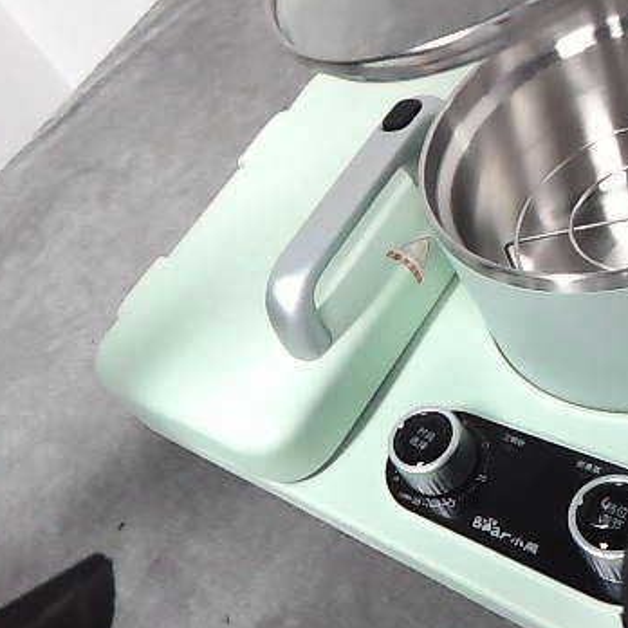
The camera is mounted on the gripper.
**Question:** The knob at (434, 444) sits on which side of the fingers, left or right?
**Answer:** right

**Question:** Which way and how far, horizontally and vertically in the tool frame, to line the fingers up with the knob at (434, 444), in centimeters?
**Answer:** 2.7 centimeters to the right, 7.2 centimeters down

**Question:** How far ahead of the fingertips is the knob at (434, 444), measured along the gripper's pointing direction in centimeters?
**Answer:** 19.8 centimeters

